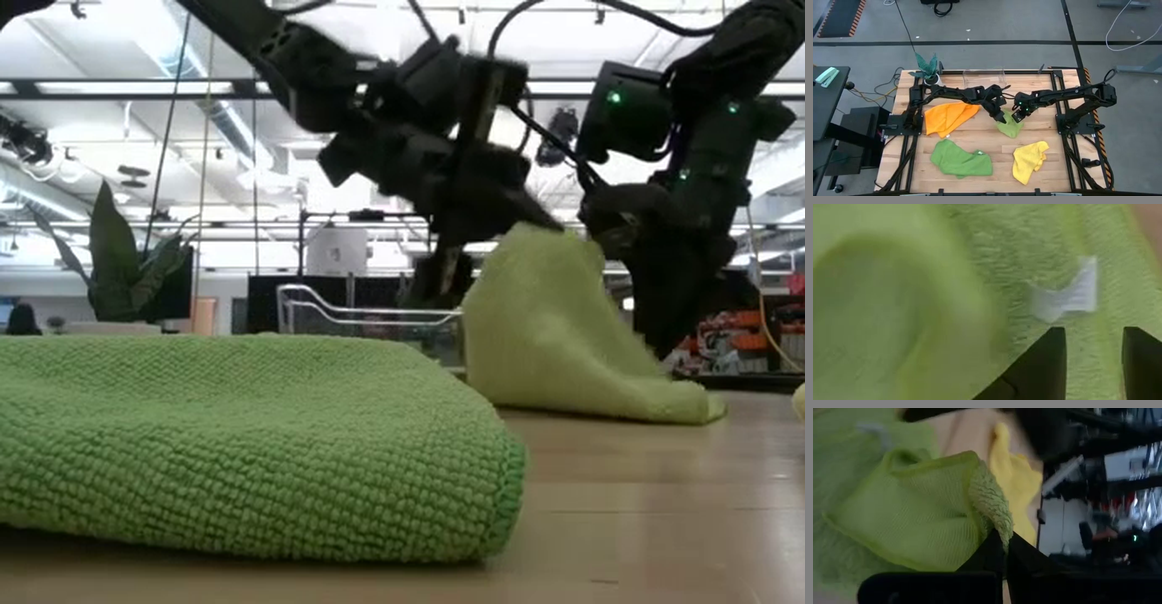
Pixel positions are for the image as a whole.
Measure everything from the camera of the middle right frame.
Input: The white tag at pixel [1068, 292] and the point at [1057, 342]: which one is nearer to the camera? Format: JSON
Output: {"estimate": "point at [1057, 342]"}
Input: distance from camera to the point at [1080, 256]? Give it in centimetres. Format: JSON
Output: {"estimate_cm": 14.4}
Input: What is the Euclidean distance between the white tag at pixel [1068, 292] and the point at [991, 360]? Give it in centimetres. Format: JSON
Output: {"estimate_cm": 4.5}
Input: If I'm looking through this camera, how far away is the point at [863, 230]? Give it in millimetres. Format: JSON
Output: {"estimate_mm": 177}
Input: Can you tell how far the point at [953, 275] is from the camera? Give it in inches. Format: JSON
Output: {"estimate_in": 6.6}
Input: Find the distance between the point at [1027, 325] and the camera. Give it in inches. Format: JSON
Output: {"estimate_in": 6.3}
